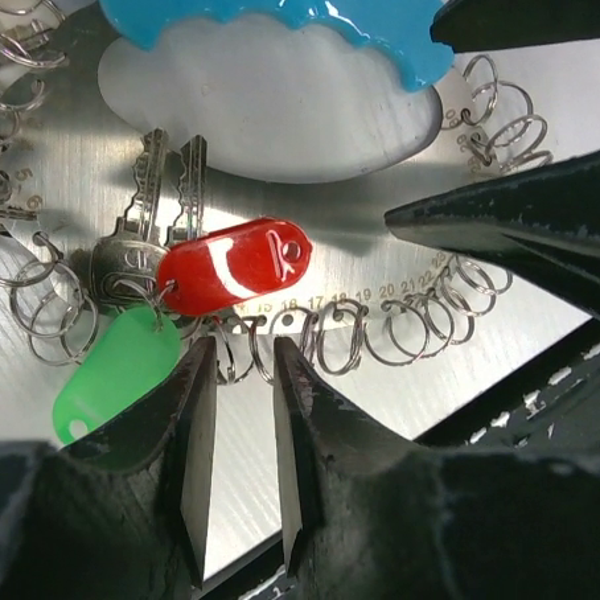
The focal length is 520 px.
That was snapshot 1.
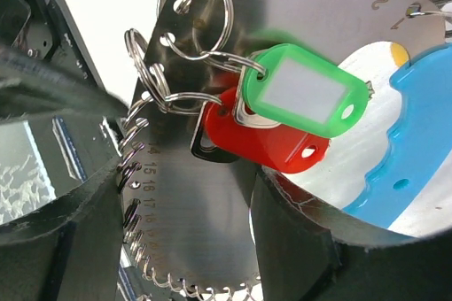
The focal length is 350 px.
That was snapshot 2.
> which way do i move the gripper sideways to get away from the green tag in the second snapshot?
left
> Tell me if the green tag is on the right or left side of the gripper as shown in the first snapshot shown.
left
